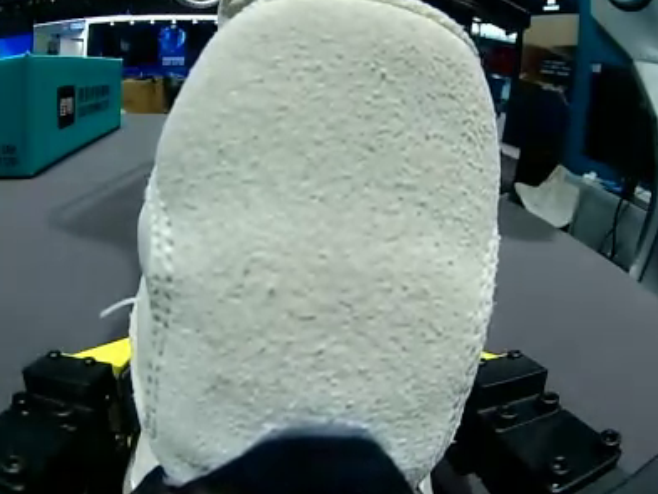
Q: distance between the spot at x=72, y=332 and the spot at x=442, y=489? Answer in m.
0.167 meters
What's the z-distance of the spot at x=72, y=332 from the camera? Answer in m.
0.131 meters
What's the distance from my viewpoint to the spot at x=526, y=307? Answer in m.
0.209 meters
Out of the spot at x=442, y=489 and the spot at x=99, y=159, which one is the farther away?
the spot at x=99, y=159
How much more remote from the camera is the spot at x=118, y=252 than the spot at x=570, y=344? Answer in m.
0.029 meters
